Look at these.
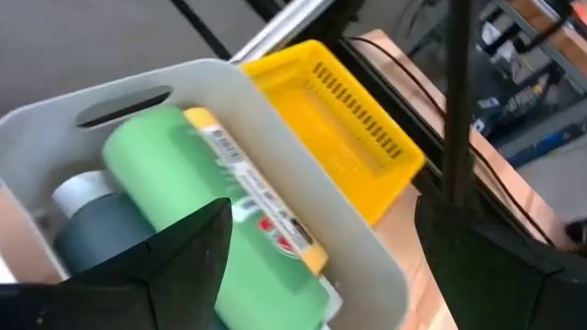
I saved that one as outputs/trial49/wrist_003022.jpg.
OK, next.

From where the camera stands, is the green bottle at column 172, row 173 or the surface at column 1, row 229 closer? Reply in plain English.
Looking at the green bottle at column 172, row 173 and the surface at column 1, row 229, what sits nearer the lens is the green bottle at column 172, row 173.

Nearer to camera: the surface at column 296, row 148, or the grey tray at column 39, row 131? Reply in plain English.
Comparing how far the surface at column 296, row 148 and the grey tray at column 39, row 131 are from the camera, the nearer is the grey tray at column 39, row 131.

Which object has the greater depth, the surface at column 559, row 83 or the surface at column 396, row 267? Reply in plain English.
From the camera's viewpoint, the farther of the surface at column 559, row 83 and the surface at column 396, row 267 is the surface at column 559, row 83.

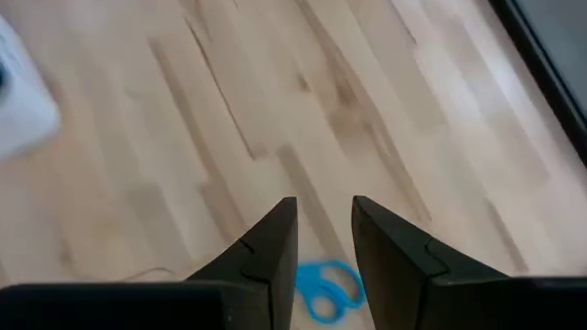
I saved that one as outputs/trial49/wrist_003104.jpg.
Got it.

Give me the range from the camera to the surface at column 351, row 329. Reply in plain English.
The surface at column 351, row 329 lies at roughly 31.9 centimeters from the camera.

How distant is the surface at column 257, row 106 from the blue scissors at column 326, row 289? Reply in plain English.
A string stretched from the blue scissors at column 326, row 289 to the surface at column 257, row 106 would measure 19.6 centimeters.

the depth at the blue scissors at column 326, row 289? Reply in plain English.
The camera is separated from the blue scissors at column 326, row 289 by 32.0 centimeters.

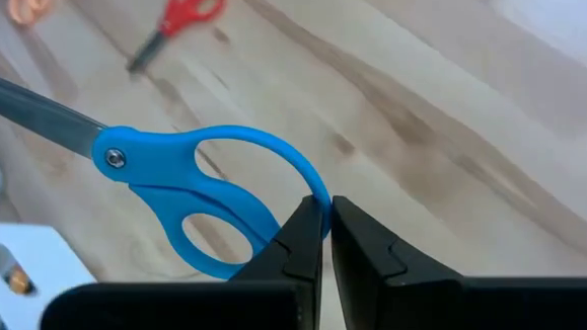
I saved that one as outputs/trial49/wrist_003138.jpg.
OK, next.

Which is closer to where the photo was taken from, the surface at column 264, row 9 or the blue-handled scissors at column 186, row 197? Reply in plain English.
Of the two, the surface at column 264, row 9 and the blue-handled scissors at column 186, row 197, the one nearest the camera is the blue-handled scissors at column 186, row 197.

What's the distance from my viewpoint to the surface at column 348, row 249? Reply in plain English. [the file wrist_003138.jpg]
The estimated depth of the surface at column 348, row 249 from the camera is 8.3 centimeters.

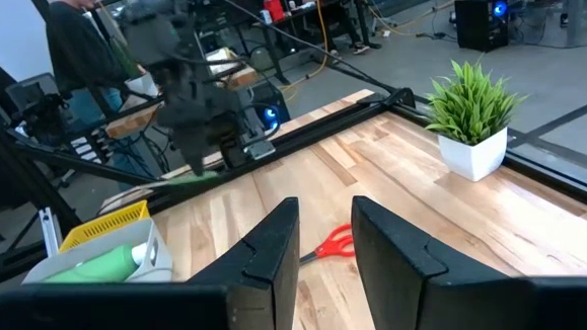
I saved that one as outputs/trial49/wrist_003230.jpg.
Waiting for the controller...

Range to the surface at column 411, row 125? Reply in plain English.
Looking through the camera, the surface at column 411, row 125 is about 70.4 centimeters away.

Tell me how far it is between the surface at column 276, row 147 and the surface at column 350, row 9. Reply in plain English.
A string stretched from the surface at column 276, row 147 to the surface at column 350, row 9 would measure 498.9 centimeters.

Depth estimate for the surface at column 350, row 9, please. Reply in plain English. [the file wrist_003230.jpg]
The depth of the surface at column 350, row 9 is 507.3 centimeters.

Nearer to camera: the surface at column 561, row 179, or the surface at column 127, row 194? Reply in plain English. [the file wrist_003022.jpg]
From the camera's viewpoint, the closer of the surface at column 561, row 179 and the surface at column 127, row 194 is the surface at column 127, row 194.

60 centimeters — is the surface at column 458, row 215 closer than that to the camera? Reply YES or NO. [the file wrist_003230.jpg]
YES

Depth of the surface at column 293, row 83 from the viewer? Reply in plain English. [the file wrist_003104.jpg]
The depth at the surface at column 293, row 83 is 35.6 centimeters.

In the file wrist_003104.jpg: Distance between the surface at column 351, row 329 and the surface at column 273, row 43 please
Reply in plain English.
The distance separating the surface at column 351, row 329 and the surface at column 273, row 43 is roughly 30.7 centimeters.

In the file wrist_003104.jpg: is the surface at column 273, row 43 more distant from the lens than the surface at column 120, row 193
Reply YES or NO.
YES

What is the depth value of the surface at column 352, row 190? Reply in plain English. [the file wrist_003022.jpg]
The distance from the camera to the surface at column 352, row 190 comes out to 29.5 centimeters.

